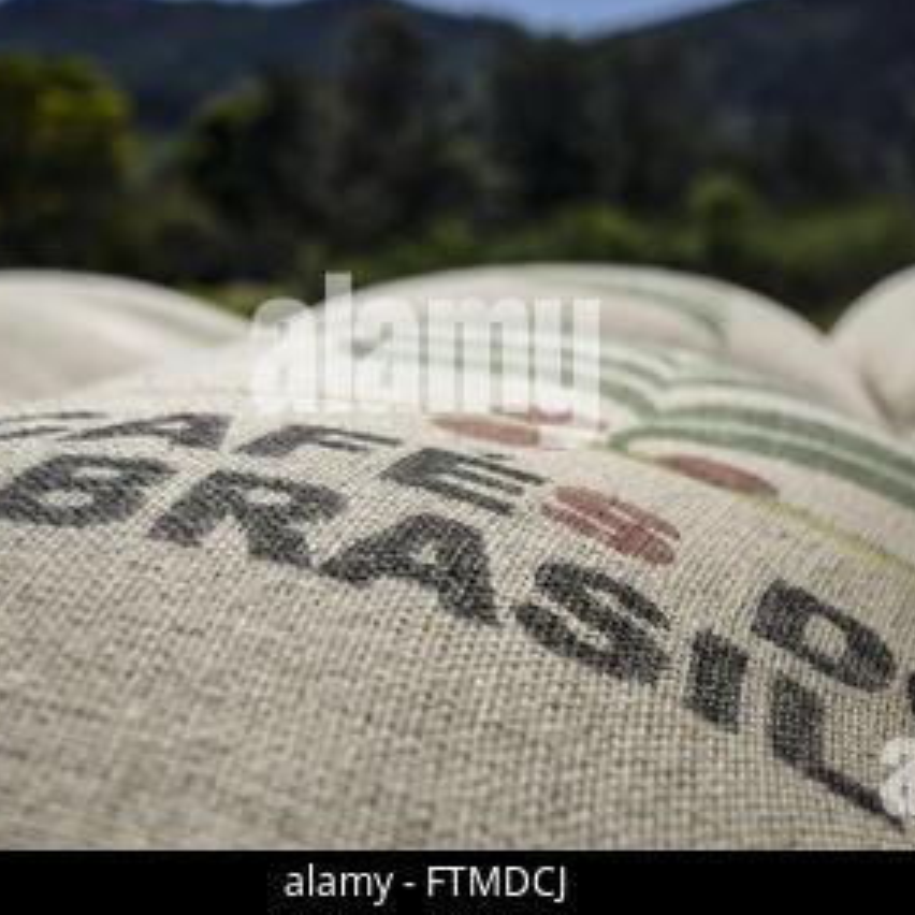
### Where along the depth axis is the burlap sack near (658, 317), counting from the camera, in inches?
56.6 in

